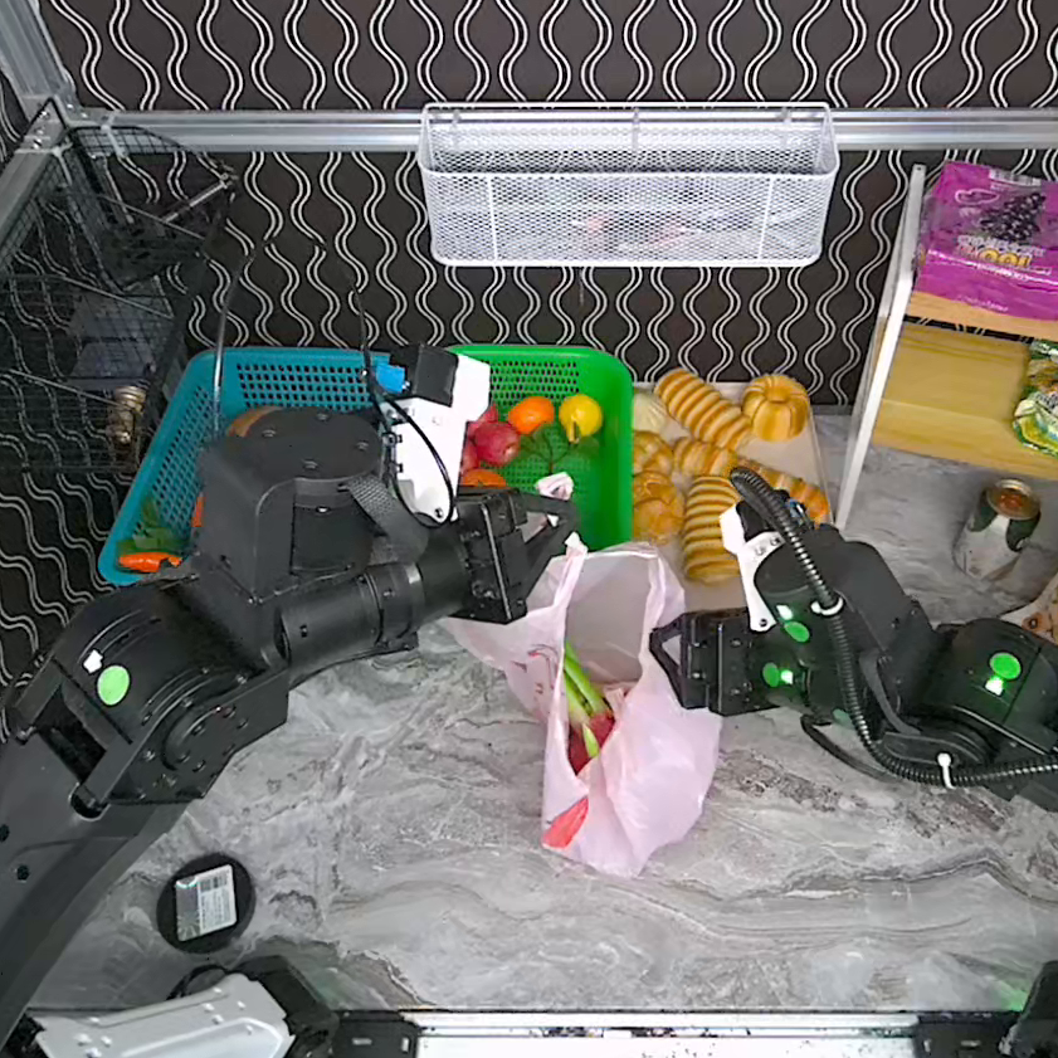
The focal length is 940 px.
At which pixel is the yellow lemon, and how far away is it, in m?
(579, 415), 1.159 m
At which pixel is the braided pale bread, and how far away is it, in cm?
(654, 457), 113.1 cm
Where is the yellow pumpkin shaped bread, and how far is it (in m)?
(776, 408), 1.181 m
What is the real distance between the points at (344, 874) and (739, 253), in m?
0.701
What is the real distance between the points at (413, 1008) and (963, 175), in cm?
89.5
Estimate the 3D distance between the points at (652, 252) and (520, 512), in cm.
52.4
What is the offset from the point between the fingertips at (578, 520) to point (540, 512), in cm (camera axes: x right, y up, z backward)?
-2.1, 0.5, 3.2
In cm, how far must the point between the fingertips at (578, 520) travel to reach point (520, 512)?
9.3
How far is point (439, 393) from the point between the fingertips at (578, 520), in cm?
12.2
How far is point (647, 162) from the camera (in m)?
0.604
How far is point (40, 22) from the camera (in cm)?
87.8
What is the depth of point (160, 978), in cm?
80.8
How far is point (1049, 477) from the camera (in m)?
0.986
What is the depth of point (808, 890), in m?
0.855
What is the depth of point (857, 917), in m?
0.842
